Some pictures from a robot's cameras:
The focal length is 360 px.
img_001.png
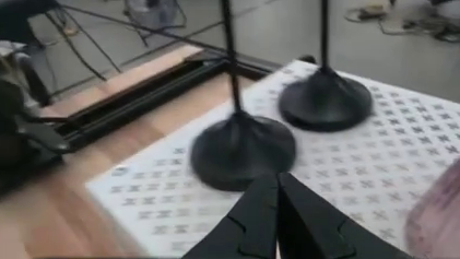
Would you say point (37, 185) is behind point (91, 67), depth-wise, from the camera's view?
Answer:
No.
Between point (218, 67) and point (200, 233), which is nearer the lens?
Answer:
Point (200, 233).
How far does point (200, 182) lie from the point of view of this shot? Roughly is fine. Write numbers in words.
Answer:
Two hundred thirteen millimetres.
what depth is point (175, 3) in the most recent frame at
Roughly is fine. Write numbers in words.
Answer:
Three thousand six hundred sixteen millimetres.
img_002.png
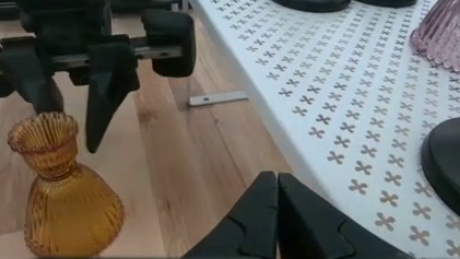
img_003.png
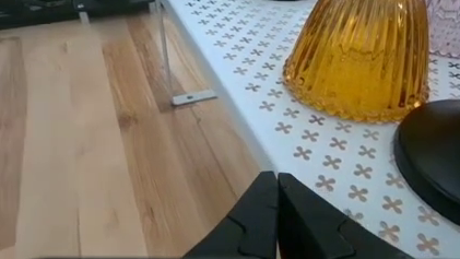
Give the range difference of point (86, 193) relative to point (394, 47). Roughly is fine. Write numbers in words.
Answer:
One hundred fifty-seven millimetres.
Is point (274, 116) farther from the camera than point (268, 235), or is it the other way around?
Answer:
Point (274, 116).
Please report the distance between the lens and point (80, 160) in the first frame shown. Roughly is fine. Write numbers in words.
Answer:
Four hundred ninety-two millimetres.
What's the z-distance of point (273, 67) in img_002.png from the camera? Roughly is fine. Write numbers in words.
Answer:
One hundred ninety-three millimetres.
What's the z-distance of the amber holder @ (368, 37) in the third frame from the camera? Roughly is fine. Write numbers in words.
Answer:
One hundred forty-one millimetres.
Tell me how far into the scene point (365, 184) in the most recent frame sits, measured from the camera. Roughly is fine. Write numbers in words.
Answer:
One hundred twenty millimetres.
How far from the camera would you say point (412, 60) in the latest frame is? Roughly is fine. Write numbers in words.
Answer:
One hundred forty-two millimetres.
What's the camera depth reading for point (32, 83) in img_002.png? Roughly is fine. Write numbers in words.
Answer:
Two hundred thirty-one millimetres.
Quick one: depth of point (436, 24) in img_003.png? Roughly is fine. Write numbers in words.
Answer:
One hundred ninety-one millimetres.
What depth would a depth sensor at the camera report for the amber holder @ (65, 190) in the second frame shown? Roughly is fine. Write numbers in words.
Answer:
Two hundred thirty-seven millimetres.
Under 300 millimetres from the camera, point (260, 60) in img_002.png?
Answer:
Yes.
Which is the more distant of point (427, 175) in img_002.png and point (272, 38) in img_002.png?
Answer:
Point (272, 38) in img_002.png.
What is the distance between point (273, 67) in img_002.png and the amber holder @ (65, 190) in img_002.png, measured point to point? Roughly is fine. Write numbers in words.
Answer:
One hundred fifty-six millimetres.
